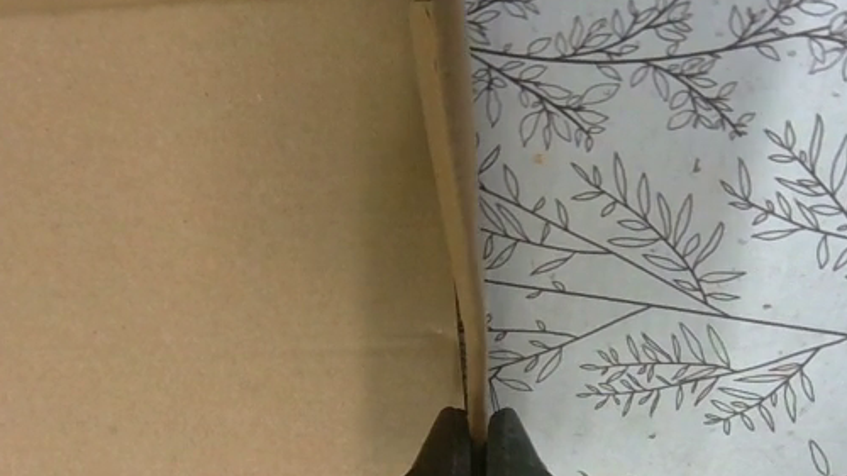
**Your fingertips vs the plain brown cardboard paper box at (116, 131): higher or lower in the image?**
lower

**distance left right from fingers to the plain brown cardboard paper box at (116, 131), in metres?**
0.071 meters left

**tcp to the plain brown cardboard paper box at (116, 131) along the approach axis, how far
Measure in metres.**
0.040 meters

